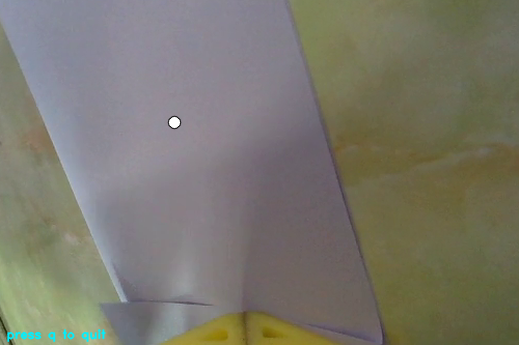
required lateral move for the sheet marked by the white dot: Left
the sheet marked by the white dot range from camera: 3.5 in
